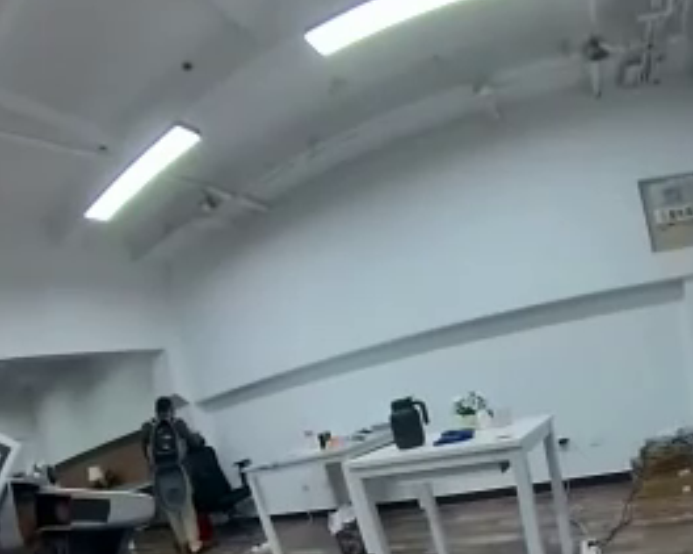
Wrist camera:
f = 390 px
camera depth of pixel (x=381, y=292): 3.43 meters.
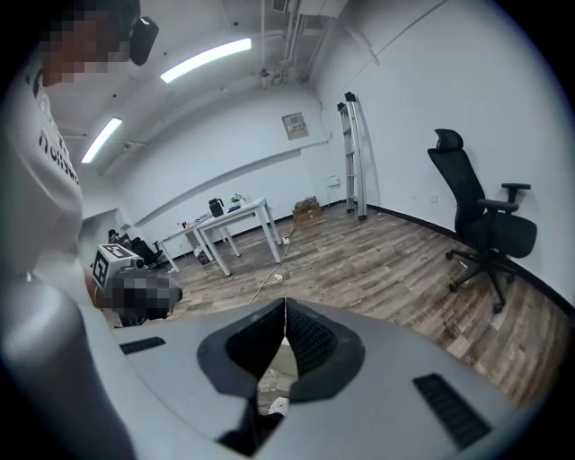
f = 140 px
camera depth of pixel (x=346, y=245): 1.52 meters.
